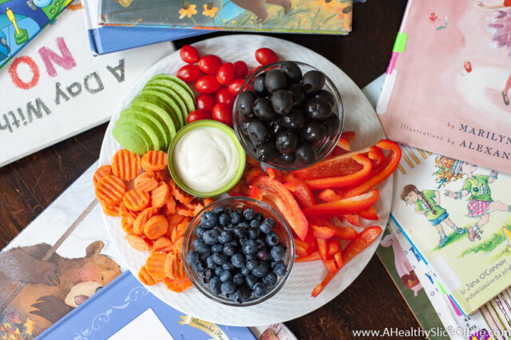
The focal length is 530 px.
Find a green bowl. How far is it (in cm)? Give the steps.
Pixel: (206, 125)
Edges: (182, 128), (231, 187)
Size in the image = √((231 − 182)² + (187 − 128)²) = 77 px
Physical size ≈ 8.1 cm
Depth = focal length × physical size / size in the image = 530 × 8.1 / 77 = 55.8 cm
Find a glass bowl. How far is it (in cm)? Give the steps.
Pixel: (277, 228)
Edges: (187, 273), (287, 225)
Size in the image = √((287 − 187)² + (273 − 225)²) = 111 px
Physical size ≈ 11.5 cm
Depth = focal length × physical size / size in the image = 530 × 11.5 / 111 = 54.9 cm
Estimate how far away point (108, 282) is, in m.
0.614
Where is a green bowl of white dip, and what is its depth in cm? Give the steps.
Pixel: (206, 158)
Edges: (193, 122), (218, 195)
Size in the image = √((218 − 193)² + (195 − 122)²) = 77 px
Physical size ≈ 8.1 cm
Depth = focal length × physical size / size in the image = 530 × 8.1 / 77 = 55.8 cm
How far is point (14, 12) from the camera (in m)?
0.584
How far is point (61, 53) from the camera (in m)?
0.598
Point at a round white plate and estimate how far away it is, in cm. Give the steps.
Pixel: (301, 274)
Edges: (253, 324), (275, 39)
Size in the image = √((275 − 253)² + (324 − 39)²) = 286 px
Physical size ≈ 31.6 cm
Depth = focal length × physical size / size in the image = 530 × 31.6 / 286 = 58.6 cm
